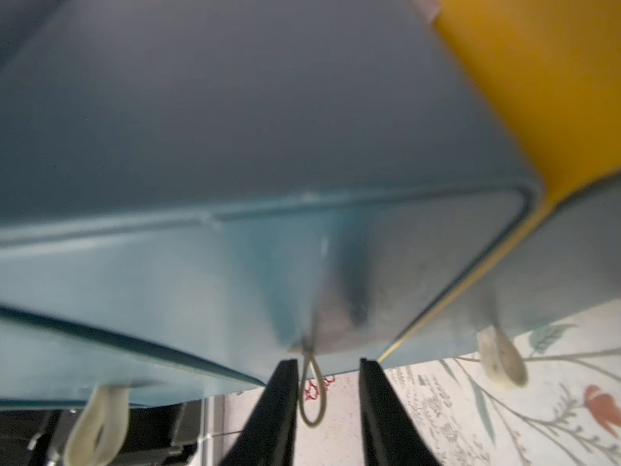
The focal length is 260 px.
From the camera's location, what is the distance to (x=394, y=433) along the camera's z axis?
62 mm

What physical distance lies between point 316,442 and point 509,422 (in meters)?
0.51

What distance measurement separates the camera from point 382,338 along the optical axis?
3.71 inches

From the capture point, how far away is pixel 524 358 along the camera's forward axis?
13.6 centimetres

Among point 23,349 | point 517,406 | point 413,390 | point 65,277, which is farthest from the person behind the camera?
point 413,390

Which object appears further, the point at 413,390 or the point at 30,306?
the point at 413,390

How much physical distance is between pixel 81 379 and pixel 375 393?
92 millimetres

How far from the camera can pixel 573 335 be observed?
0.350 ft

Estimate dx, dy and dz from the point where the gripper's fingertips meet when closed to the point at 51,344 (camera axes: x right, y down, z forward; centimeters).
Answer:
(-6.1, -2.7, -3.8)

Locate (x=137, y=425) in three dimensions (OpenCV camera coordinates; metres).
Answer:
(-0.122, 0.128, 0.196)

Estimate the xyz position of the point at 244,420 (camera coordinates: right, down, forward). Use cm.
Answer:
(-13.6, 36.6, 56.1)

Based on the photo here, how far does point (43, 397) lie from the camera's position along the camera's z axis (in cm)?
10.9

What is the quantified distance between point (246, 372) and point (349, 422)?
1.818 feet

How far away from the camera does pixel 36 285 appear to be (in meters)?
0.04

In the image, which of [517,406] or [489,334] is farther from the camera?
[517,406]

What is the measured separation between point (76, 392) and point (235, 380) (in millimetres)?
57

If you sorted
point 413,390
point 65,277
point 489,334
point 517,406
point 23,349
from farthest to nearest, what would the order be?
point 413,390 → point 517,406 → point 489,334 → point 23,349 → point 65,277

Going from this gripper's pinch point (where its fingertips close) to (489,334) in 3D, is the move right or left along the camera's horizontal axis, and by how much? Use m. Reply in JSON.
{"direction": "right", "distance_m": 0.064}

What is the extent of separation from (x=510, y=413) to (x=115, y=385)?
0.676 ft

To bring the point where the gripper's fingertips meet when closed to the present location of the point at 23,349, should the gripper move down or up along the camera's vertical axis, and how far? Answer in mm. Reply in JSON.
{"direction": "up", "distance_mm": 26}

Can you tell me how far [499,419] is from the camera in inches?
6.47

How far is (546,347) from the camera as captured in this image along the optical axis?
12.2 cm

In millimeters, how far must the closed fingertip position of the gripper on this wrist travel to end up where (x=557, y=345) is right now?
111

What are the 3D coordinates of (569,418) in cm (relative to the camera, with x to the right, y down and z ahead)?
(12.0, 8.0, 11.4)

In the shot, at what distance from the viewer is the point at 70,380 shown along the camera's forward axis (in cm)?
8.8

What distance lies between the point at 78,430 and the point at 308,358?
79 millimetres
